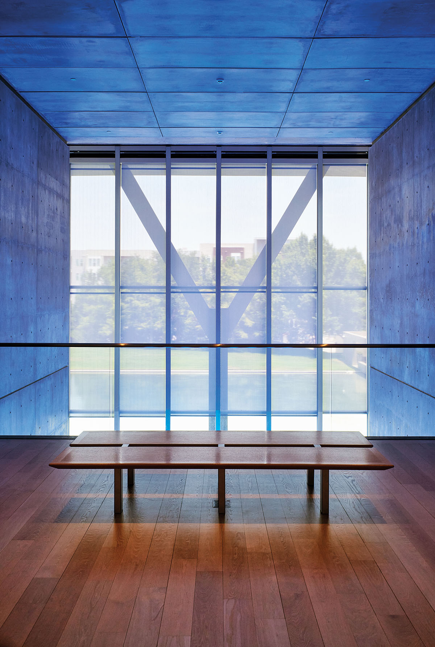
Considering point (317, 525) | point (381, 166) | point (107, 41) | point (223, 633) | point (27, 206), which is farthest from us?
point (381, 166)

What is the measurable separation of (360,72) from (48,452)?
17.2 feet

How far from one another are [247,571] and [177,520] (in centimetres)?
71

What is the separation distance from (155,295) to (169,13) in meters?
4.99

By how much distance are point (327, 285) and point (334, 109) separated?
306 centimetres

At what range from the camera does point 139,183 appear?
28.8 ft

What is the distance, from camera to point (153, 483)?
3.71m

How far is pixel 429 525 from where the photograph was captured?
9.78 feet

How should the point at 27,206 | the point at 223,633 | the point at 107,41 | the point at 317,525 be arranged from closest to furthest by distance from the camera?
the point at 223,633 → the point at 317,525 → the point at 107,41 → the point at 27,206

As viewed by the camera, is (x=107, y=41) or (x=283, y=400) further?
(x=283, y=400)

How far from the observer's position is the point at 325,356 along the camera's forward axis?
5137 millimetres

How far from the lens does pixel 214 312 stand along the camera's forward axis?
29.0 ft

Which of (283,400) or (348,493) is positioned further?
(283,400)

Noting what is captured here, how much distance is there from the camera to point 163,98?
6410mm

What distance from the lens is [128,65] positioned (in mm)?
5445

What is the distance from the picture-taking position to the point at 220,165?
877 cm

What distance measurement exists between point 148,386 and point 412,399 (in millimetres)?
4221

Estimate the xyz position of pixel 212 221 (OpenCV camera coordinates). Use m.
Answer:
(-0.09, -1.82, 8.85)

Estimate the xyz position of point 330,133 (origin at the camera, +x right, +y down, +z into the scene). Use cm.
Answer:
(180, -303, 788)

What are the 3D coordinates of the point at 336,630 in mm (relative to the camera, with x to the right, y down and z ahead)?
(493, 1272, 2043)

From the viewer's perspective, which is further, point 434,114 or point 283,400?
point 283,400

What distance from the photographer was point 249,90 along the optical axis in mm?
6156

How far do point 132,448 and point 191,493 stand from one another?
551 mm
